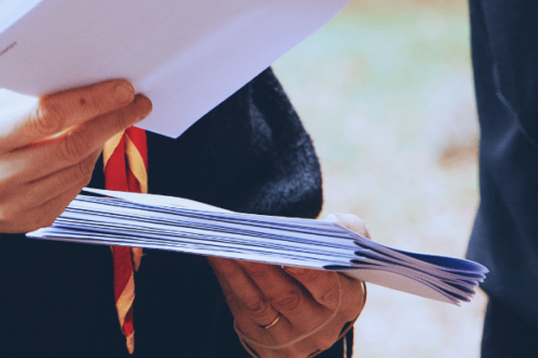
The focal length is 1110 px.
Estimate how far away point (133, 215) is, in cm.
56.7
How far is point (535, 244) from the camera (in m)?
0.71
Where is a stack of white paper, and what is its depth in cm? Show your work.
Location: (259, 243)
Opposite edges: (32, 232), (483, 279)
Apparent size = sqrt((483 - 32)^2 + (279 - 232)^2) = 453 px
Physical size ≈ 23.0 cm
Distance from the camera = focal length * physical size / apparent size = 1110 * 23.0 / 453 = 56.4 cm
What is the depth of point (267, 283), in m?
0.66
